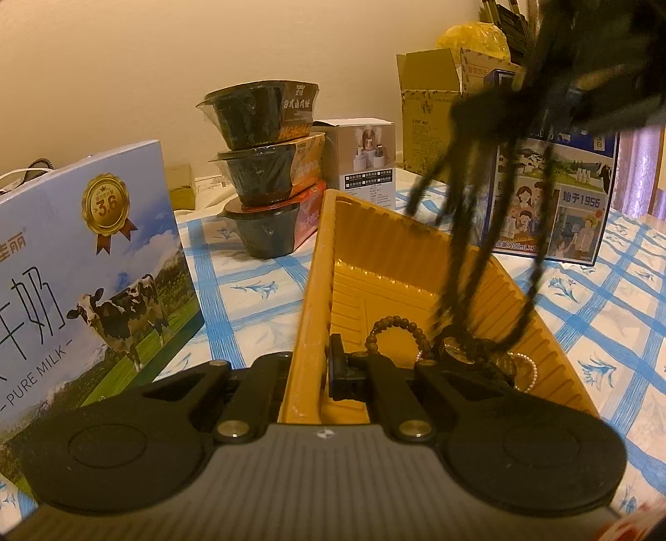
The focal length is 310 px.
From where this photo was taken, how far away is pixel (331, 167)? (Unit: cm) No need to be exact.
52 centimetres

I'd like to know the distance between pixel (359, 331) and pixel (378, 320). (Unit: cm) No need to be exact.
3 centimetres

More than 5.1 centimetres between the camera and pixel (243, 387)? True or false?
true

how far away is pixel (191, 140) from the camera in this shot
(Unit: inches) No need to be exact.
36 inches

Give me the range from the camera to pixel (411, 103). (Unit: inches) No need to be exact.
33 inches

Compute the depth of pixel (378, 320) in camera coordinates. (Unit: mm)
250 millimetres

